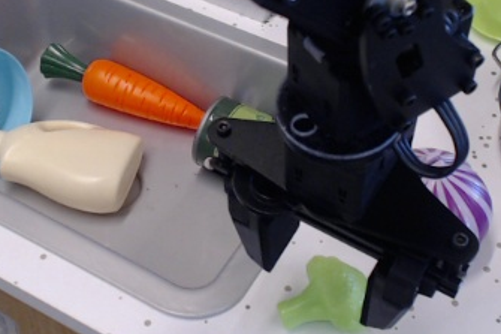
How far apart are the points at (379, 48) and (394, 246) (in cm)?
11.5
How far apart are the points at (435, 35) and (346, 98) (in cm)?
3.0
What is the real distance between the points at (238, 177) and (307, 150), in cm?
6.9
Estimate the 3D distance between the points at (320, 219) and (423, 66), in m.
0.084
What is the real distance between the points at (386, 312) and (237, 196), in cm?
6.8
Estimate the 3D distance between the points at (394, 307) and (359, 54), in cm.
11.7
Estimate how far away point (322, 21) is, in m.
0.210
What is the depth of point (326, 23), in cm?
21.2
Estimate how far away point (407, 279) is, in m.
0.306
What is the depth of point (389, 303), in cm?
32.2
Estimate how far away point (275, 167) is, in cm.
32.0
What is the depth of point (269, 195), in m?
0.335
